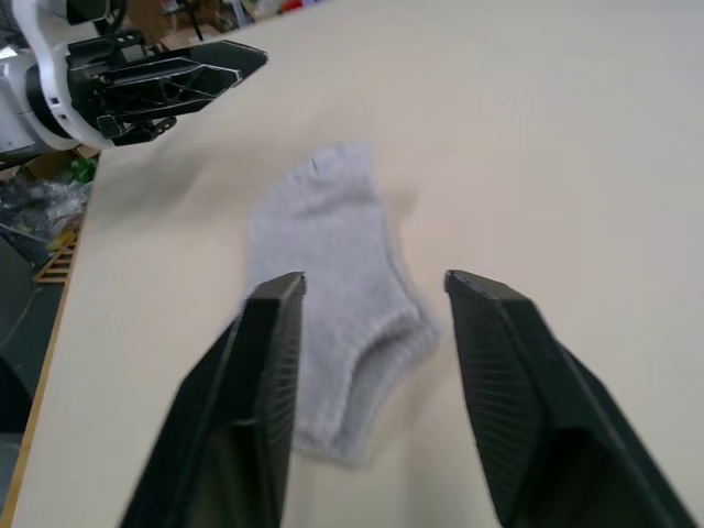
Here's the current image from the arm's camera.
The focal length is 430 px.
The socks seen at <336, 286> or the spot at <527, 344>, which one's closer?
the spot at <527, 344>

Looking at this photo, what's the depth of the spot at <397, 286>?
192 mm

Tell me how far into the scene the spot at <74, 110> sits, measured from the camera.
244 mm

